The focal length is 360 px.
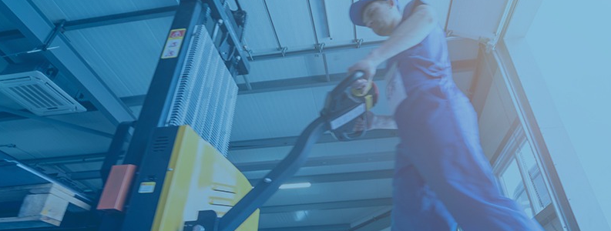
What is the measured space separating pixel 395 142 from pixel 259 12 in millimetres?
3723

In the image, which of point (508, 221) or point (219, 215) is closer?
point (508, 221)

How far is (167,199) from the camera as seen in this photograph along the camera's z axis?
4.47 feet

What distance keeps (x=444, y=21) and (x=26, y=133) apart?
22.7 feet

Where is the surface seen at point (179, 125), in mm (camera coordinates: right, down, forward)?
(-582, 49, 1616)

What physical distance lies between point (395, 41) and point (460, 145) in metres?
0.47

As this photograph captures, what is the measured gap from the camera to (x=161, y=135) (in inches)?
61.2

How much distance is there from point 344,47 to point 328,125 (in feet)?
9.54

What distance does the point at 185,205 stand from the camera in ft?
4.78

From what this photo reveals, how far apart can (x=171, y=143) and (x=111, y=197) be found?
32cm

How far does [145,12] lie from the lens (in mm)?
3935

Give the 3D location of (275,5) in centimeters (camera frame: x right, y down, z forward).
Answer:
(-32, -112, 370)

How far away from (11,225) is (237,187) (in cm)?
104

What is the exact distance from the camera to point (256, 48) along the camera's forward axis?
4308mm

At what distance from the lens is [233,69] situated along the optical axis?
2.90 meters

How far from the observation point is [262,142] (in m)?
6.28

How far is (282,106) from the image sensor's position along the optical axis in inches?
215

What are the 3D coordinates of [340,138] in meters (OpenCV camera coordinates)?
(0.16, 0.11, 1.66)

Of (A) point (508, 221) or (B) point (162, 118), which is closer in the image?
(A) point (508, 221)

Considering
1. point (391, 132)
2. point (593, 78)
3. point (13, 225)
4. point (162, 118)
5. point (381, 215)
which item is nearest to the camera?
point (13, 225)

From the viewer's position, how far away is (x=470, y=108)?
139 cm

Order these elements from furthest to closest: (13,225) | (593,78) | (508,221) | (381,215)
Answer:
(381,215) → (593,78) → (13,225) → (508,221)

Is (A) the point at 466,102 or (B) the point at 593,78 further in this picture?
(B) the point at 593,78
